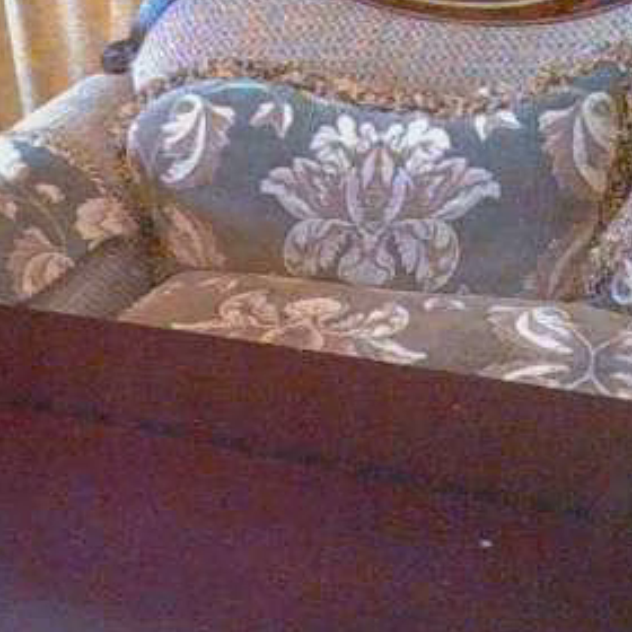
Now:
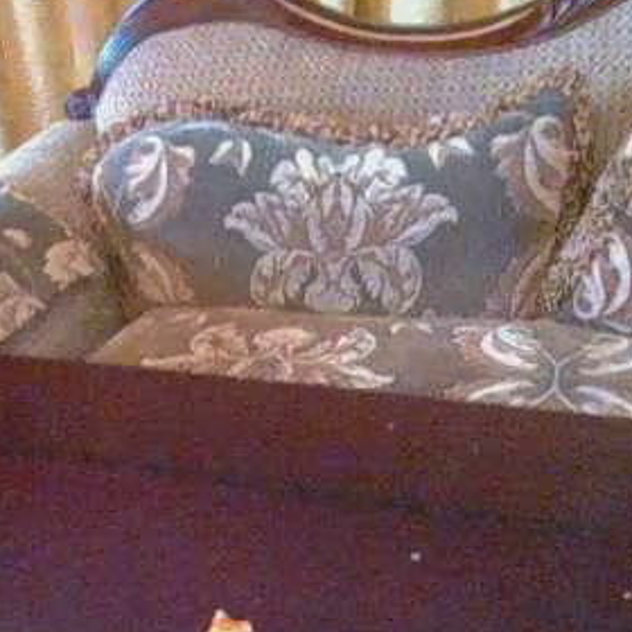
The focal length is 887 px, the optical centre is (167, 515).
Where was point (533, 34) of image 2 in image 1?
[589, 6]
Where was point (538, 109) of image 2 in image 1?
[590, 84]
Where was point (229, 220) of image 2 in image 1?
[265, 184]
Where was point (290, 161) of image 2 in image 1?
[331, 127]
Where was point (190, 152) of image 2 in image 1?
[229, 112]
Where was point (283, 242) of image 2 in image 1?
[319, 210]
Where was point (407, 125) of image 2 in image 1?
[453, 95]
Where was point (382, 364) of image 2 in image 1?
[414, 340]
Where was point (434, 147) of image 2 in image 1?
[480, 120]
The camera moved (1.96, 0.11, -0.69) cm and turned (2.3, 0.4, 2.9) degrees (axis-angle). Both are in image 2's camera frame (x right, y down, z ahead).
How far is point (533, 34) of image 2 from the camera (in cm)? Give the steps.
Same point in image 1: (589, 6)
Lens distortion: too large to triangulate
Depth by eye ≈ 125.3 cm
